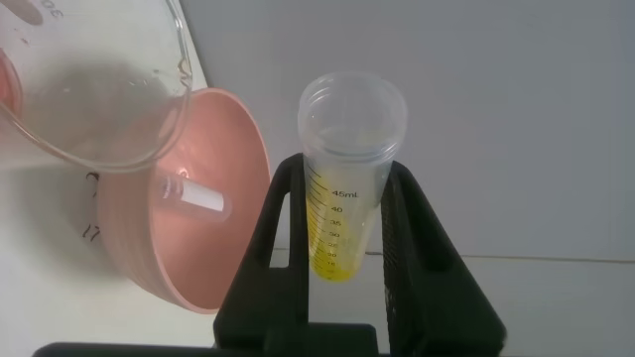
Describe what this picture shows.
A black gripper holds a clear graduated tube with yellow at its bottom, next to a pink container with a small clear and white item in it and a clear container with markings.
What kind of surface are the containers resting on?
A plain white surface
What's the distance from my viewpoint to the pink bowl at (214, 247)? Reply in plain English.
The distance between the camera and the pink bowl at (214, 247) comes out to 0.270 meters.
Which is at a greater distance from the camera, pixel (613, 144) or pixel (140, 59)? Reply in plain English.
Between pixel (613, 144) and pixel (140, 59), the object deeper in the scene is pixel (613, 144).
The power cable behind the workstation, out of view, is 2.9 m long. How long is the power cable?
The power cable is 2.9 m long.
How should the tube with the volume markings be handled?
Gently, keeping it upright
